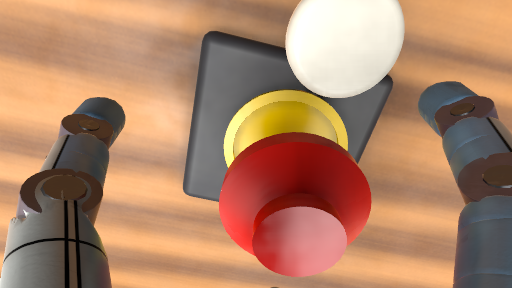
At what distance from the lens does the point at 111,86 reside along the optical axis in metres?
0.181

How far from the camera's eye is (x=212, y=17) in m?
0.160

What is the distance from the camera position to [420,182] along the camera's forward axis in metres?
0.205

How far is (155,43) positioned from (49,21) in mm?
65

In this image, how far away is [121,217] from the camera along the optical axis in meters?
0.229

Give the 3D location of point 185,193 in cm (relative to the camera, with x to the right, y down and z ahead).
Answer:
(-5.3, 3.7, 20.0)

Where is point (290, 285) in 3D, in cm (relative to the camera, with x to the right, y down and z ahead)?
(3.3, 13.7, 26.0)

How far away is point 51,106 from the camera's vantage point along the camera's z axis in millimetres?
188

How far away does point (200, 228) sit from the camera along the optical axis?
0.232m

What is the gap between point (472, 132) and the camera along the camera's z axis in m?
0.077

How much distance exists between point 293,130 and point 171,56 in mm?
91

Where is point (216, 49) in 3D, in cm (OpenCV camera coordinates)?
(-2.3, -5.4, 15.4)

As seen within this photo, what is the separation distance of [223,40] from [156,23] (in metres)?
0.045

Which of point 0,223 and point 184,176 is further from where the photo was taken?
point 0,223

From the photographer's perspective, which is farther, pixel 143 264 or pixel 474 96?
pixel 143 264

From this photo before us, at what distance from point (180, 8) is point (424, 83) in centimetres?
16.0

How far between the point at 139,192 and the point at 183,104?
87 millimetres

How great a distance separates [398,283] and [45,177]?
0.292 metres

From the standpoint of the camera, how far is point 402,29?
0.097 m

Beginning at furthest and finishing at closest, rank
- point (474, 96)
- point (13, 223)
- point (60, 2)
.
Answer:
point (60, 2), point (474, 96), point (13, 223)

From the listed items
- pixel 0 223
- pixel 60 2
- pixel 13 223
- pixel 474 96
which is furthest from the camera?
pixel 0 223

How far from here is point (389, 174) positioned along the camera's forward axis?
20.3cm

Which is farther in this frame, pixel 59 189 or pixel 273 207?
pixel 273 207
